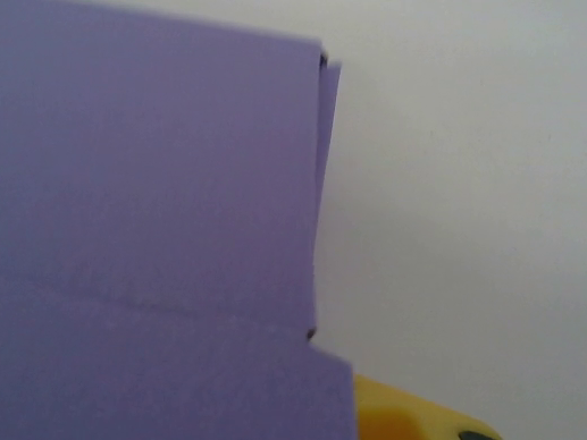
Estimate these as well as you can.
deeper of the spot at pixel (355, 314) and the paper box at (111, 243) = the spot at pixel (355, 314)
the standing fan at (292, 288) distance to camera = not found
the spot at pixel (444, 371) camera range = 5.5 in
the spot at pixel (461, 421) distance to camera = 2.7 in
